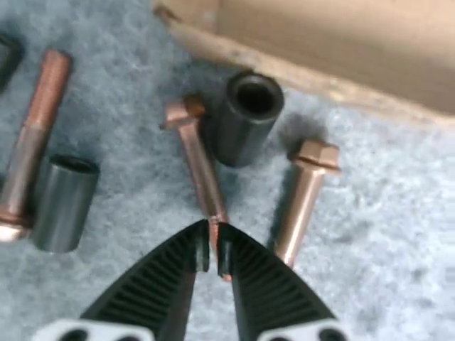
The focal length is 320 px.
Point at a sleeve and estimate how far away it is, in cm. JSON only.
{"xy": [246, 117], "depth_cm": 9.1}
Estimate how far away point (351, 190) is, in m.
0.127
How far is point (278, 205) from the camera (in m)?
0.129
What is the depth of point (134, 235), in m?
0.134
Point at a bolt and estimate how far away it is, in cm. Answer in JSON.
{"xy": [200, 166], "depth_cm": 11.9}
